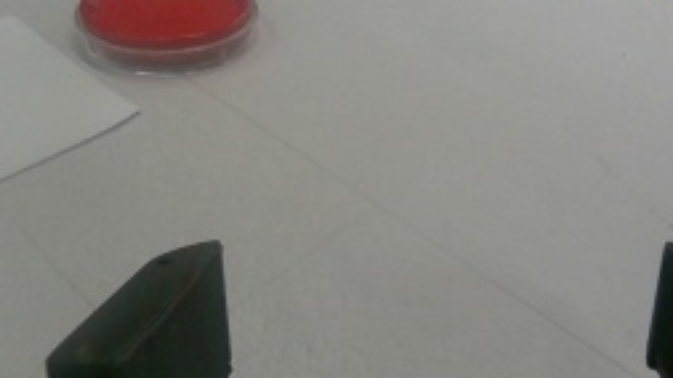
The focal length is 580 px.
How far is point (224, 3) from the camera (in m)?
0.269
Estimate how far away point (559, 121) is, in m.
0.251
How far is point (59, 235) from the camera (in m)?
0.182
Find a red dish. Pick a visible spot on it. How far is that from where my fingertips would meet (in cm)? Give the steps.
Where the fingertips would meet: pixel (433, 278), depth ≈ 11.2 cm
Red dish: pixel (166, 17), depth ≈ 25.7 cm
Forward = object depth - fingertip depth = 25.7 - 11.2 = 14.5 cm
Right of the fingertips ≈ -10.7 cm
Down from the fingertips ≈ -10.8 cm
Total distance = √(forward² + right² + down²) = √(14.5² + (-10.7)² + (-10.8)²) = 21.0 cm
